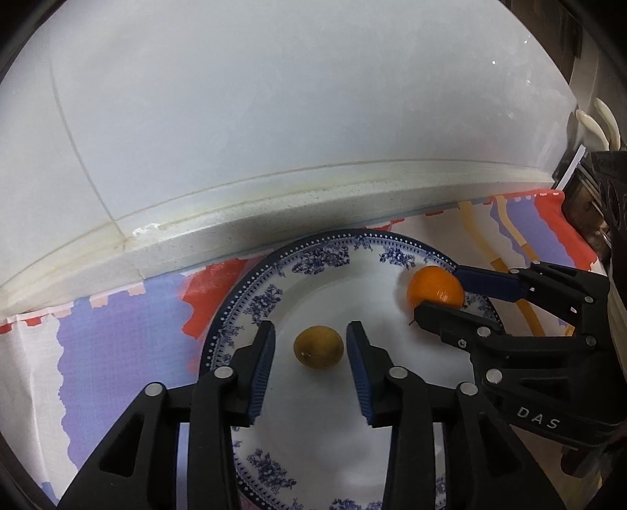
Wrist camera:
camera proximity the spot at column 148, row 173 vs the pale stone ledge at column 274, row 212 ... the spot at column 148, row 173
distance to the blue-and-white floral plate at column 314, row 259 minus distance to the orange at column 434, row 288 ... 39 mm
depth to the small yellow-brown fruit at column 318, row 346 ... 117 mm
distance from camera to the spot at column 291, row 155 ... 145 mm
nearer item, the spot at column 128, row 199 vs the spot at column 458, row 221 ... the spot at column 128, row 199
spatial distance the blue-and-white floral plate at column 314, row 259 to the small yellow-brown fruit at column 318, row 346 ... 74 mm
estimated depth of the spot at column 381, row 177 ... 181 mm
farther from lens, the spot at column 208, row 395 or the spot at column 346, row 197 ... the spot at column 346, row 197
